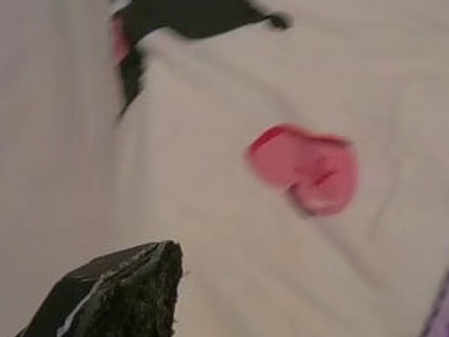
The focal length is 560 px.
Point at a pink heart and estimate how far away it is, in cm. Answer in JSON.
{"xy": [308, 163], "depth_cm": 34.9}
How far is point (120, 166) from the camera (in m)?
0.41
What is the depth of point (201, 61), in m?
0.40
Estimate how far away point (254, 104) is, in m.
0.38
